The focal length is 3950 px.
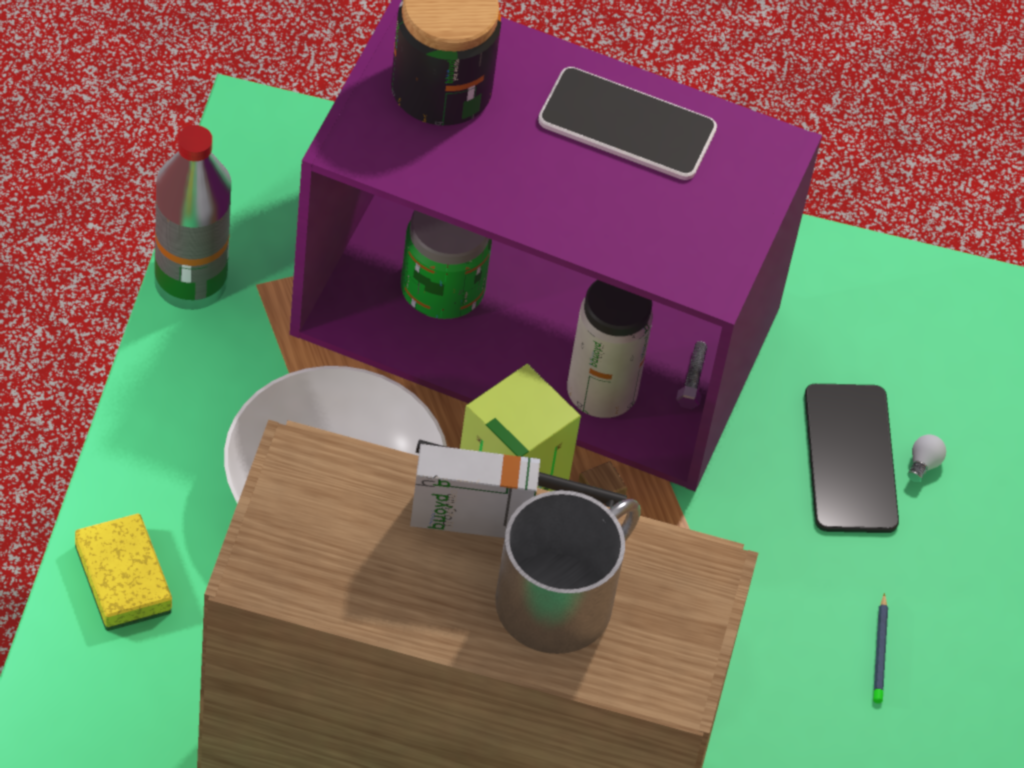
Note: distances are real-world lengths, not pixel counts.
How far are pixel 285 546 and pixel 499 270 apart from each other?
0.71 m

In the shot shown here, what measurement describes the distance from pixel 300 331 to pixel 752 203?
451 mm

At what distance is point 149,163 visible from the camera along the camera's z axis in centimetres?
452.2

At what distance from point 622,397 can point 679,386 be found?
76 millimetres

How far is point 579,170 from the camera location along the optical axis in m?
3.37

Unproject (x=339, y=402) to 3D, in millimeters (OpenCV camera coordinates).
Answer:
(-153, 16, 3492)

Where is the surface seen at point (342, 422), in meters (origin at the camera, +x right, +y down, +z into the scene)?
(-0.150, 0.034, 3.495)

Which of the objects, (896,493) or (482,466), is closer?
(482,466)

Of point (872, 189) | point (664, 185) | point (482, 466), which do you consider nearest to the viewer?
point (482, 466)

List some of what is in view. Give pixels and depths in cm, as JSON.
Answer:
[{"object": "bolt", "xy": [690, 389], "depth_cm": 353.0}, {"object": "bulb", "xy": [926, 456], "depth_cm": 351.6}]

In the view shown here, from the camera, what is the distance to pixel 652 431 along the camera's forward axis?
11.559ft

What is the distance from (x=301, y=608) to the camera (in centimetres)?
292.2

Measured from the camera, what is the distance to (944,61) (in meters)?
4.71

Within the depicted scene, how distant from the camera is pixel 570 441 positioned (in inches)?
132.16

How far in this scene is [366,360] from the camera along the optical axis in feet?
11.63

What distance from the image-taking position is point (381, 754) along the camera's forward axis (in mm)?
3039

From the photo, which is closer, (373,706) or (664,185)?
(373,706)

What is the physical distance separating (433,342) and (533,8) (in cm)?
121.8
